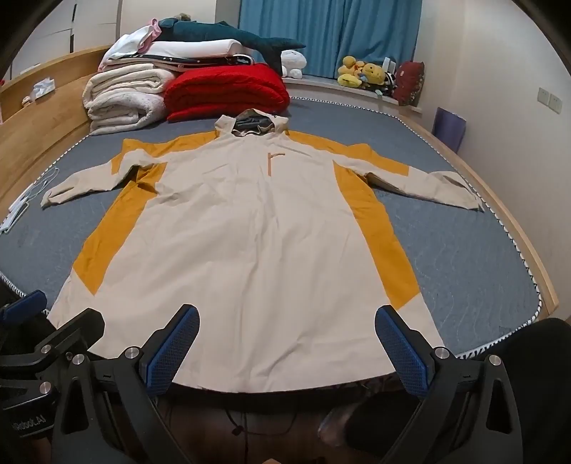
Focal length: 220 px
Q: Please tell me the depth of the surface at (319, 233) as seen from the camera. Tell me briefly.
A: Estimated at 0.361 m.
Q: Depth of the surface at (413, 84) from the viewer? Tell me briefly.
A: Around 1.016 m.
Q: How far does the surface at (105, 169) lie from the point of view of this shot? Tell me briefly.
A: Approximately 0.510 m.
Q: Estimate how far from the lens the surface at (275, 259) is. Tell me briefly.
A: Estimated at 0.318 m.
